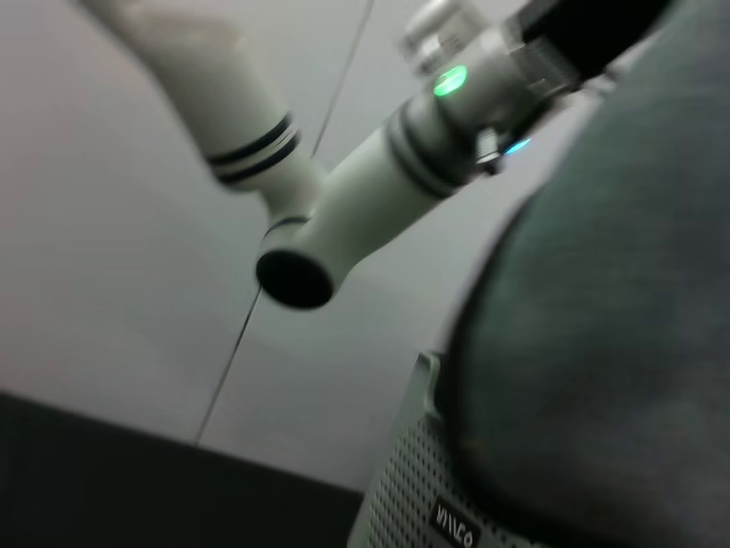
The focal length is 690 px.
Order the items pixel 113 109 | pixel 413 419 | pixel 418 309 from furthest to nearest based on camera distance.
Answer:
pixel 418 309 > pixel 113 109 > pixel 413 419

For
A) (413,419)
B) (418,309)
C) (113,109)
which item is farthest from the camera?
(418,309)

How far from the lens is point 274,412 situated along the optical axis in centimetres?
74.8

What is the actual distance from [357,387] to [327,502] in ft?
0.42

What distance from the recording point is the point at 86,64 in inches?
25.48

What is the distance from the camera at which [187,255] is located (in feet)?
2.29

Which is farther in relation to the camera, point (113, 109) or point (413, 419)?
point (113, 109)

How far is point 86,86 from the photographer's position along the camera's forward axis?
65.0 cm

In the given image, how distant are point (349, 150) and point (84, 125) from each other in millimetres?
258

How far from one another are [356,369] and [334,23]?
36.9 cm

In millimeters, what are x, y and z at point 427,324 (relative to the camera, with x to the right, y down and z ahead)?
(63, 56, 793)

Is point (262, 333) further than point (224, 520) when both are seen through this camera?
Yes

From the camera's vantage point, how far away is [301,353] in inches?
29.52

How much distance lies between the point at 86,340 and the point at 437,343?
0.38 metres

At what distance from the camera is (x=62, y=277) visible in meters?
0.67

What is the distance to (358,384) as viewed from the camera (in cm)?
77.6

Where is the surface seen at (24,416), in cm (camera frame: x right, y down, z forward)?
(-31.6, 12.7, 63.4)

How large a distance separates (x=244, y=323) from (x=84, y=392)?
16.7 cm

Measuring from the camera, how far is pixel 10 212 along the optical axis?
2.116 feet

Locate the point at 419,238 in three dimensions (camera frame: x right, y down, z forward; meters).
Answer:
(0.052, -0.043, 0.775)

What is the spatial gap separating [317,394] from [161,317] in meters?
0.19

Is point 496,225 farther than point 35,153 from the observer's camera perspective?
Yes

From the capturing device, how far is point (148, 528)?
560 millimetres
